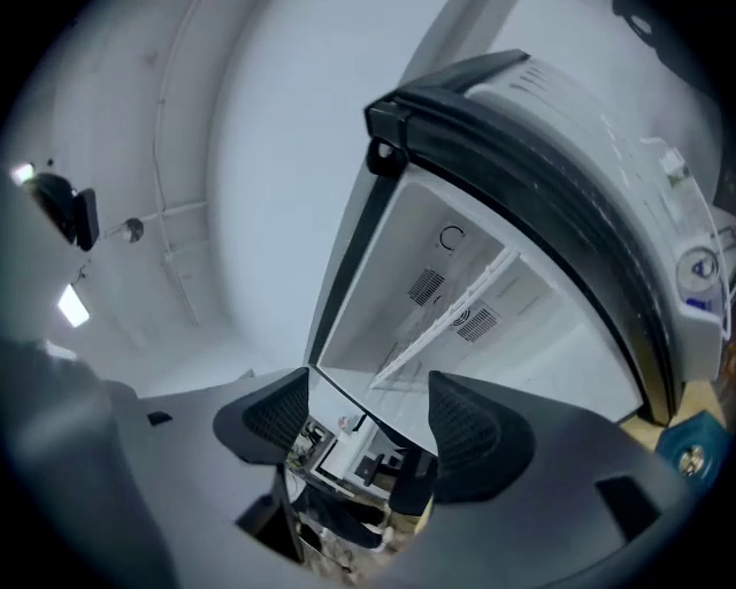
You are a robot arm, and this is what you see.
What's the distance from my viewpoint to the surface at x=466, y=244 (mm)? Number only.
292
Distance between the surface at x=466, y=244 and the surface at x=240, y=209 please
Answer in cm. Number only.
122.6
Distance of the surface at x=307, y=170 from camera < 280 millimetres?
No.
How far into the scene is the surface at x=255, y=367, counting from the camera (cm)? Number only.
189.6
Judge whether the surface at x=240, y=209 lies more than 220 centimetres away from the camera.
No.
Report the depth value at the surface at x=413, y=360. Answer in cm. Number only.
44.8
